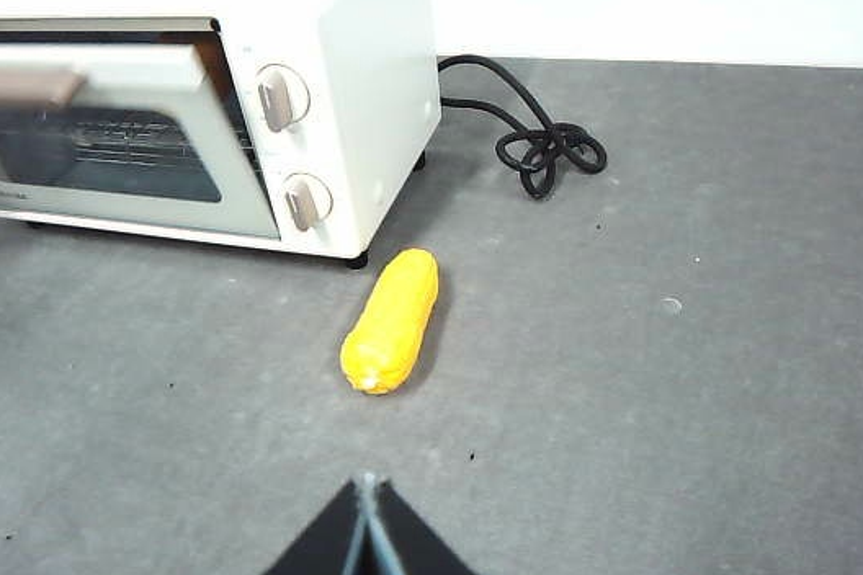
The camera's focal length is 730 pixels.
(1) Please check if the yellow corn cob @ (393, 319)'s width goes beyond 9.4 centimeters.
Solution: No
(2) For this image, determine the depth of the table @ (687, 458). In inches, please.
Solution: 16.0 inches
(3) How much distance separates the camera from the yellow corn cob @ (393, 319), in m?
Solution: 0.466 meters
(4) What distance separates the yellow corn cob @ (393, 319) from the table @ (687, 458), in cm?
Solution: 18.8 centimeters
